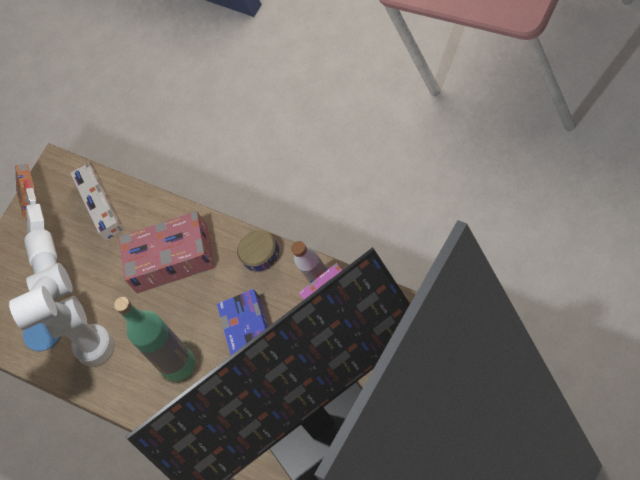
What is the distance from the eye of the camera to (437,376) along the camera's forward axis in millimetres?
3839

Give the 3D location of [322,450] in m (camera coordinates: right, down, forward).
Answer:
(0.005, 0.416, 4.127)

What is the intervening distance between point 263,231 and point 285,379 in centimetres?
54.1

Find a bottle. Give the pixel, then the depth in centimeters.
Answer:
(307, 261), 421.0 centimeters

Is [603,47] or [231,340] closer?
[231,340]

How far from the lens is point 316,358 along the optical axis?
3.921 m

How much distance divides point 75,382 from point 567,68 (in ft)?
5.266

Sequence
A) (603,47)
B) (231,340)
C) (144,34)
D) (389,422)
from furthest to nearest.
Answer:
(144,34)
(603,47)
(231,340)
(389,422)

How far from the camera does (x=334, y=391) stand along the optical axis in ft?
13.254

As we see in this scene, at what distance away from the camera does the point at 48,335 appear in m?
4.463

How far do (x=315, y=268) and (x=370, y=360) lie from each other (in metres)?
0.287

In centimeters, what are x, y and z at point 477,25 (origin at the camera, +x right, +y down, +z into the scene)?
(36.5, -49.8, 485.1)

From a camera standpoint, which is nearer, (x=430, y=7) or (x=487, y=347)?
(x=487, y=347)

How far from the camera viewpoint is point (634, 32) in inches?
206.50

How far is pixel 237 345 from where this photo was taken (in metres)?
4.264

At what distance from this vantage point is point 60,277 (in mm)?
4198

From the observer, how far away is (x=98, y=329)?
439.2 centimetres

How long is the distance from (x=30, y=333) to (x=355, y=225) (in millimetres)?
1072
